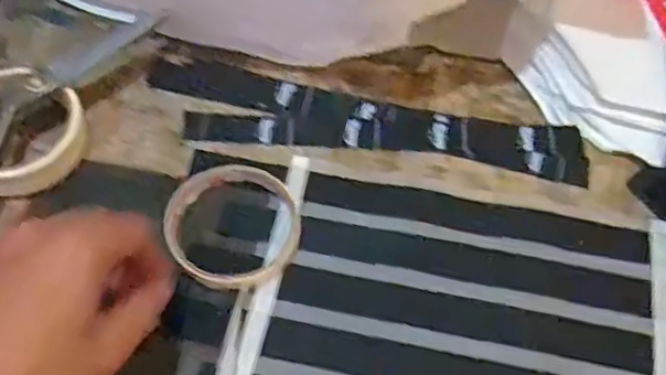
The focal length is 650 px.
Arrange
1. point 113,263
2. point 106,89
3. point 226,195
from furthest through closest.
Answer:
point 106,89
point 226,195
point 113,263

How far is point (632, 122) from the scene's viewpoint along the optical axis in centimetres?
45.8

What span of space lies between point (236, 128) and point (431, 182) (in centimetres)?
14.6

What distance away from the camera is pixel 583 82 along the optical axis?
47.0 centimetres

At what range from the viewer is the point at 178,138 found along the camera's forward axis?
46.5cm

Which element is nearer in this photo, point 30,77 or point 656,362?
point 656,362

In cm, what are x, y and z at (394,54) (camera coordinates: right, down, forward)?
(4.8, -10.5, 51.1)

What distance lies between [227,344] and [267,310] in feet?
0.105

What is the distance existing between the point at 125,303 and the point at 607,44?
0.371 m

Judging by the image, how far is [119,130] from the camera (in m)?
0.464

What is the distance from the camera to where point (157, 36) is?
1.614 ft

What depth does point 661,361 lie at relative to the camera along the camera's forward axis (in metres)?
0.382

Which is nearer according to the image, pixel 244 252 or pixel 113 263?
pixel 113 263

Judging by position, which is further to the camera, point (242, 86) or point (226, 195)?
point (242, 86)

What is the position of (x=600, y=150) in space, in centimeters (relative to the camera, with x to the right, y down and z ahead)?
(18.9, -2.6, 46.0)

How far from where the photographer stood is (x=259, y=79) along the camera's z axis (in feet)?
1.606

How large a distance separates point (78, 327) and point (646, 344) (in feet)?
1.043

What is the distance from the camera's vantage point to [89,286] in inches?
11.88

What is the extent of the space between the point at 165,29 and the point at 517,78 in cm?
26.9

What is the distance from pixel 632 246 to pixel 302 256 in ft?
0.713

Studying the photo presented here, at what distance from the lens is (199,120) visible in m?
0.474

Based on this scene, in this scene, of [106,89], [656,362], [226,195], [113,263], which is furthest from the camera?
[106,89]

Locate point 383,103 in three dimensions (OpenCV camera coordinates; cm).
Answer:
(3.7, -6.3, 48.6)
